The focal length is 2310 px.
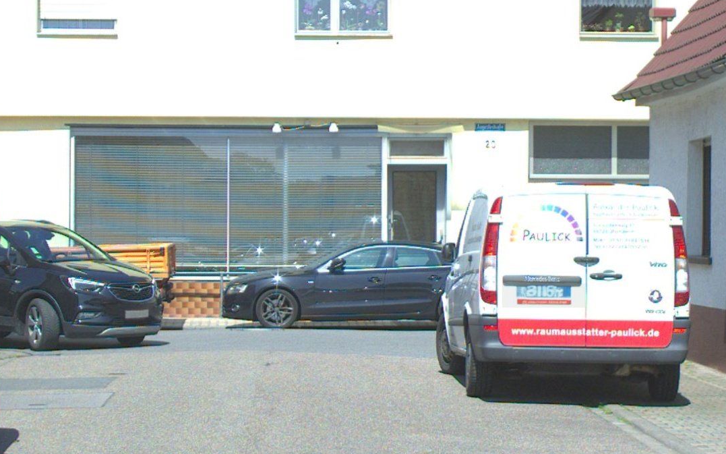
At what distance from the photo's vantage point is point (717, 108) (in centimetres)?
2583

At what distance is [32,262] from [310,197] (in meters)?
9.38

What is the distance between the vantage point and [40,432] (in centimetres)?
1720

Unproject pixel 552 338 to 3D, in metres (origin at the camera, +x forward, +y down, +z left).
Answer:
(19.47, 0.93, -1.60)

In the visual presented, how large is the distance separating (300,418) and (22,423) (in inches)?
85.0

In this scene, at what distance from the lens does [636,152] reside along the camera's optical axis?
38.8m

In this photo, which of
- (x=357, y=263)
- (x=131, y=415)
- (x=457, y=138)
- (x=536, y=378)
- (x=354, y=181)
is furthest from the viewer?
(x=354, y=181)

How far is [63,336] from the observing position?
1144 inches

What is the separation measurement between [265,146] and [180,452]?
27.2 m

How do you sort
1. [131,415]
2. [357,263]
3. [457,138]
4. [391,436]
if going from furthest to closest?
1. [457,138]
2. [357,263]
3. [131,415]
4. [391,436]

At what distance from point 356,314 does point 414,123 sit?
4.32 meters

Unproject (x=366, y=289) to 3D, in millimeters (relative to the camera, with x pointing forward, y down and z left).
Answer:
(35436, 952, -55)

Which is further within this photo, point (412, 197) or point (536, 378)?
point (412, 197)

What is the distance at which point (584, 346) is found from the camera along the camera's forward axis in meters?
19.5

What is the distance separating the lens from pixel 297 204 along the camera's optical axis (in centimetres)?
3850

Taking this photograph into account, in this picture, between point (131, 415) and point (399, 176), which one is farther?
point (399, 176)

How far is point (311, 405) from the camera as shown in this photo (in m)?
19.0

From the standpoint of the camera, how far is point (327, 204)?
38.5 metres

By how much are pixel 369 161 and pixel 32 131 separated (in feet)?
23.0

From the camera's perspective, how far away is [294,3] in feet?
125

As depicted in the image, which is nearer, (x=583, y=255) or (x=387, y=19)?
(x=583, y=255)

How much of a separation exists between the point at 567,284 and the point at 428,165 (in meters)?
19.6

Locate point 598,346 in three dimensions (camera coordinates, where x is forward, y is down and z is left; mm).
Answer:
(19412, 994, -1972)
